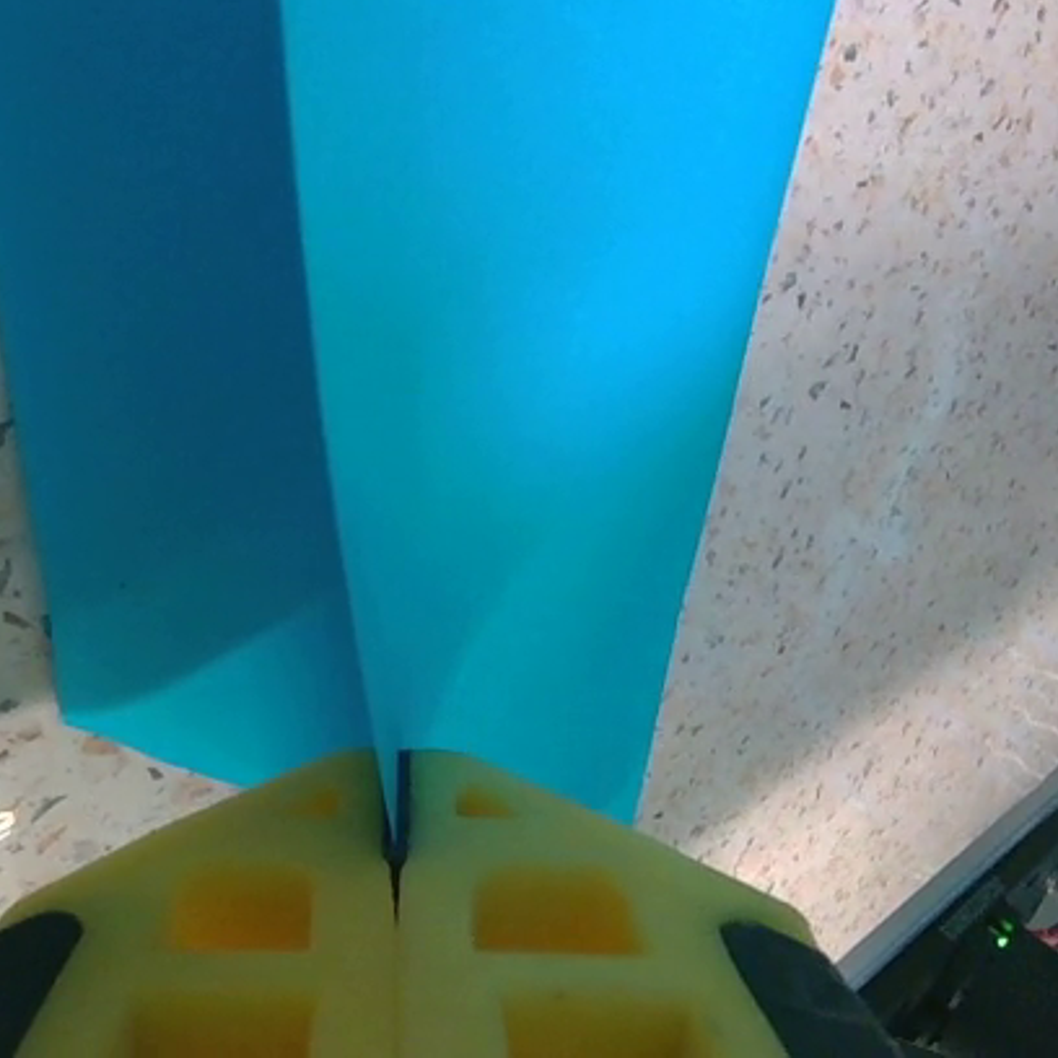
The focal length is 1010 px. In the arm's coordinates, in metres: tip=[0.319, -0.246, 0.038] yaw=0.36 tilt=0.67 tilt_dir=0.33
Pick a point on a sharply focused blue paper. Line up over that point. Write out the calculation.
Sharply focused blue paper: pixel (543, 32)
Where the gripper would land: (268, 673)
Error right in the picture ≈ 0.037 m
Error up in the picture ≈ 0.062 m
Picture right, in the arm's axes = (cos(yaw), sin(yaw)) = (cos(0.36), sin(0.36)) = (0.936, 0.352)
Picture up, in the arm's axes = (-sin(yaw), cos(yaw)) = (-0.352, 0.936)
Move = error right · picture right + error up · picture up = 0.037 · (0.936, 0.352) + 0.062 · (-0.352, 0.936) = (0.013, 0.071) m
New position = tip + move = (0.319, -0.246) + (0.013, 0.071) = (0.332, -0.175) m
Length of the move = √(0.013² + 0.071²) = 0.072 m
Lined up already (within 0.02 m)? 0.072 ≥ 0.02, so no
